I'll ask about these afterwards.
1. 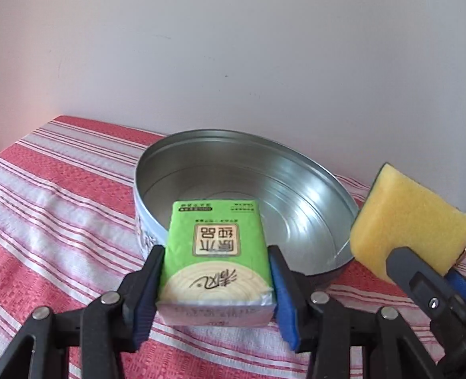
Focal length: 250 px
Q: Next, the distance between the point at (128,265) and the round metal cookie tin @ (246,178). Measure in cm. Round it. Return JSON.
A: {"estimate_cm": 23}
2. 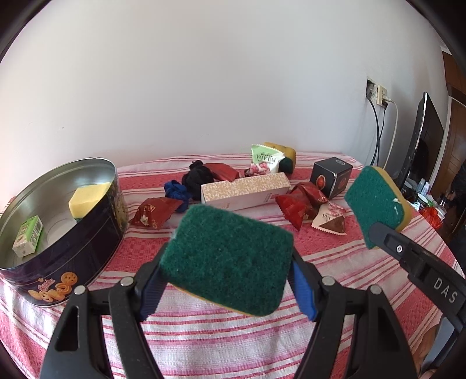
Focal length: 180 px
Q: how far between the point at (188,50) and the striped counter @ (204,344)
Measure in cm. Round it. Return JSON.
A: {"estimate_cm": 45}
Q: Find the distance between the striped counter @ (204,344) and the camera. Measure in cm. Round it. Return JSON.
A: {"estimate_cm": 11}
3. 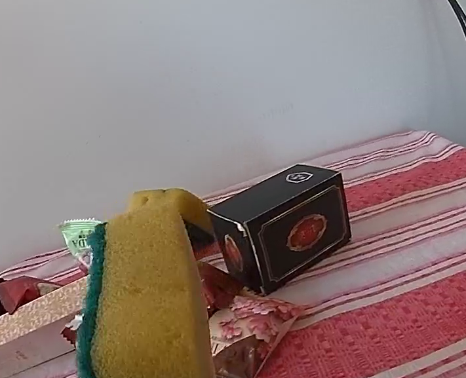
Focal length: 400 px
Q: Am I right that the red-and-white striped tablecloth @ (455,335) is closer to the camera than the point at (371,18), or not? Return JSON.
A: {"estimate": true}
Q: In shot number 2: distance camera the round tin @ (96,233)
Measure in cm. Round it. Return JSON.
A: {"estimate_cm": 14}
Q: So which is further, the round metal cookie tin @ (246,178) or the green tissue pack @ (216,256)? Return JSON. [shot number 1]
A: {"estimate": "round metal cookie tin"}
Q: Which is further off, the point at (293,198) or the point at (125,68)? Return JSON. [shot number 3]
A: {"estimate": "point at (125,68)"}
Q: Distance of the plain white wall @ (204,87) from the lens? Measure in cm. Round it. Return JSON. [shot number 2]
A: {"estimate_cm": 32}
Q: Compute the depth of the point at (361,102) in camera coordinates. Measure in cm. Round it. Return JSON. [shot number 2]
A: {"estimate_cm": 43}
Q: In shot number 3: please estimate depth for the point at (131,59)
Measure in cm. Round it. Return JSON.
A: {"estimate_cm": 41}
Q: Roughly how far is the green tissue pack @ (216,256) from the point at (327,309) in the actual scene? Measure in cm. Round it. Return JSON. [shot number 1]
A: {"estimate_cm": 5}
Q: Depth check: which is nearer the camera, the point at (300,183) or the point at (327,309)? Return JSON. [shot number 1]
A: {"estimate": "point at (327,309)"}
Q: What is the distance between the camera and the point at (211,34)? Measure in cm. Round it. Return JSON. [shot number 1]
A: {"estimate_cm": 36}
